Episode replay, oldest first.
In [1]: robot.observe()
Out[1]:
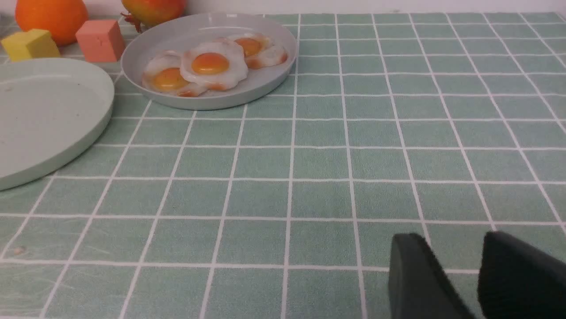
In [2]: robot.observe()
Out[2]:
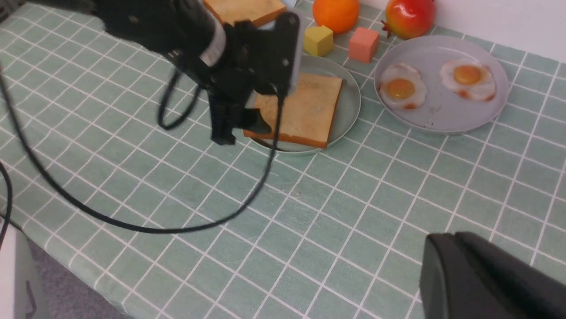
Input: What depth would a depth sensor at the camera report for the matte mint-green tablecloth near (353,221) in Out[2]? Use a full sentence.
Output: The camera depth at the matte mint-green tablecloth near (353,221) in Out[2] is 503mm.
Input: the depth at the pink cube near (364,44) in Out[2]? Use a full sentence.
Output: The pink cube near (364,44) in Out[2] appears at a camera distance of 622mm.
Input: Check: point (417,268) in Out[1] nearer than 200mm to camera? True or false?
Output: True
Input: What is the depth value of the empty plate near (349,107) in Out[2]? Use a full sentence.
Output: The empty plate near (349,107) in Out[2] sits 594mm from the camera.
